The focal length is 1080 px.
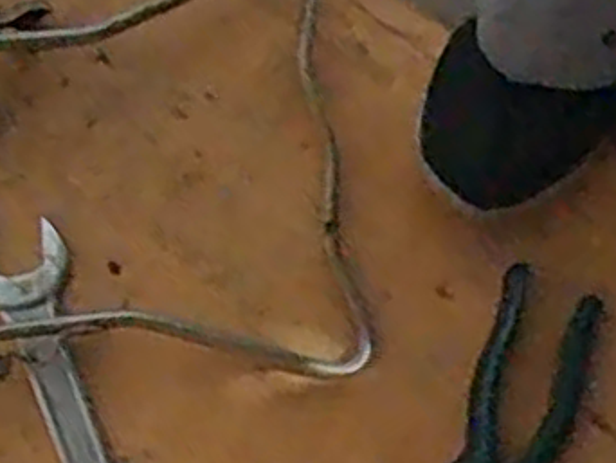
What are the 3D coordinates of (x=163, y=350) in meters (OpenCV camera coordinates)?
(-0.081, 0.066, 0.601)

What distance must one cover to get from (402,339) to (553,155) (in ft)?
0.439

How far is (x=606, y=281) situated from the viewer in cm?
64.4

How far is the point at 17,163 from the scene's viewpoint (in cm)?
62.6

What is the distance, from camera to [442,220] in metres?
0.640

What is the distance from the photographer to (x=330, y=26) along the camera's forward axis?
666mm

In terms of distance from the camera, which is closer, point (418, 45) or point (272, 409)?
point (272, 409)

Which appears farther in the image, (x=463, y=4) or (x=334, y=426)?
(x=463, y=4)

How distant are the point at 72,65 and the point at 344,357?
23.2cm

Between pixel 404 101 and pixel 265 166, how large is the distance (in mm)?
92

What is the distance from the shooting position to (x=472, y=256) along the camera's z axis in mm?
637

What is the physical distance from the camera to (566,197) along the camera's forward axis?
0.639 m

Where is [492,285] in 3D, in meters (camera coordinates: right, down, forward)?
(0.105, 0.031, 0.631)

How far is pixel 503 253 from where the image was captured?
25.01 inches

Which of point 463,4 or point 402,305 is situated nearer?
point 402,305

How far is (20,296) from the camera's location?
606 millimetres

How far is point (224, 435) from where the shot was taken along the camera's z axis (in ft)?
1.992

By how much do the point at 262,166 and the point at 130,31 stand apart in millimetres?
113

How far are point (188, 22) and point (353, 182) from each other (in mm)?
135

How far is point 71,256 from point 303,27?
0.640 ft

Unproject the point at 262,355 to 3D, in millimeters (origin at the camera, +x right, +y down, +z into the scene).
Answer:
(-26, 71, 616)
